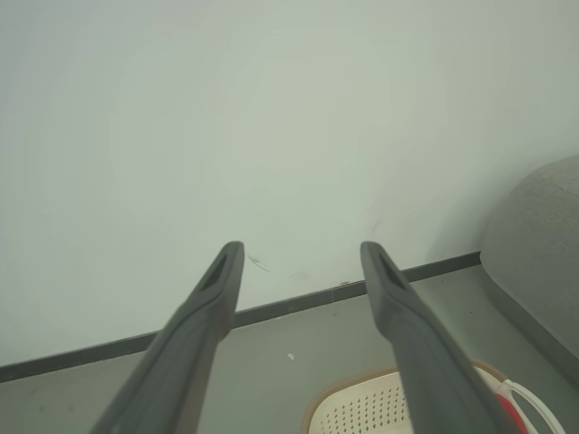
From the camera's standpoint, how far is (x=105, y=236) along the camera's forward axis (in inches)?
20.67

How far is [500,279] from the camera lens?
0.55 m

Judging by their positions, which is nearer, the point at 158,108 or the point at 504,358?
the point at 158,108

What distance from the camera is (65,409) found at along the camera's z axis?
0.56 metres

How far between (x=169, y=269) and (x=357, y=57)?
50.7 cm

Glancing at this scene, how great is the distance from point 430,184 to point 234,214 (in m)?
0.40

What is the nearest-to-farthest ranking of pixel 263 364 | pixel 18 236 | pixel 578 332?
pixel 578 332 → pixel 18 236 → pixel 263 364

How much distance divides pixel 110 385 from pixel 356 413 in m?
0.48

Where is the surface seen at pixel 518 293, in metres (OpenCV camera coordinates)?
(0.418, 0.140, 0.509)

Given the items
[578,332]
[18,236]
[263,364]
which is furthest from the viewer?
[263,364]

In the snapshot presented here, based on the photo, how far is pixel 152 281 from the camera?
0.60 metres

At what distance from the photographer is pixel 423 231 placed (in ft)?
2.18

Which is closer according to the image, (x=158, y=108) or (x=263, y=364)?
(x=158, y=108)

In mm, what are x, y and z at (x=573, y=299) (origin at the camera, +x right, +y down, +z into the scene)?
(428, 126, 407)

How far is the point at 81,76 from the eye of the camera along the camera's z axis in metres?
0.39

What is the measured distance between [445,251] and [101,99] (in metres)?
0.76

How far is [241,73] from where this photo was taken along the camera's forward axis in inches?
16.74

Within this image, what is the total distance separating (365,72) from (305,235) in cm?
32.0

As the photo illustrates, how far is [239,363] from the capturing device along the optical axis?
61.2cm

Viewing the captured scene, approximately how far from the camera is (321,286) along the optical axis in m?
0.70

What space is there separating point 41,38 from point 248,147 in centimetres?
29.6

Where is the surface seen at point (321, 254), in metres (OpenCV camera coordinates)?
(0.068, 0.082, 0.642)
